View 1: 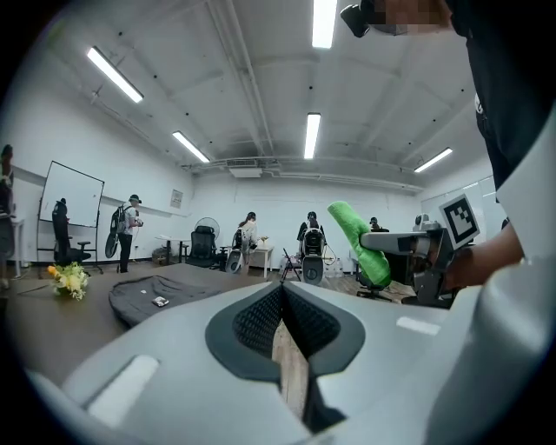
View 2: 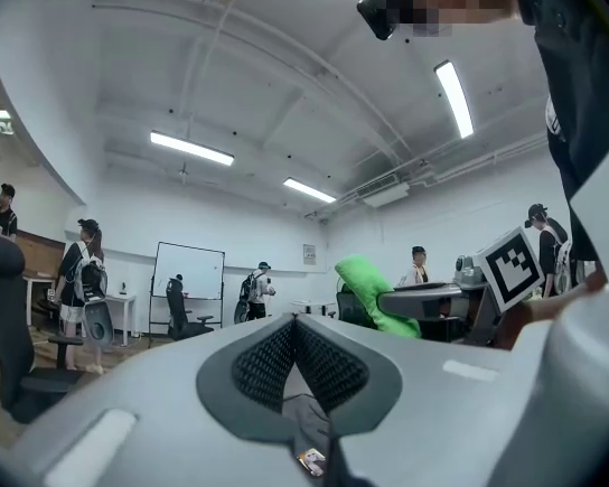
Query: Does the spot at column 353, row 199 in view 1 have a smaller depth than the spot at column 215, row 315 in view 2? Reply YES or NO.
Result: NO
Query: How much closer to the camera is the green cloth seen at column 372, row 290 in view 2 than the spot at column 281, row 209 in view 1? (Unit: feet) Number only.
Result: 11.8
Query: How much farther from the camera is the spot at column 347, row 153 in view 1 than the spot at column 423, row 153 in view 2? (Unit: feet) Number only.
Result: 4.1
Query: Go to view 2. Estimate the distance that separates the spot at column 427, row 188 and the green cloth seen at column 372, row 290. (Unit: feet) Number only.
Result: 12.6
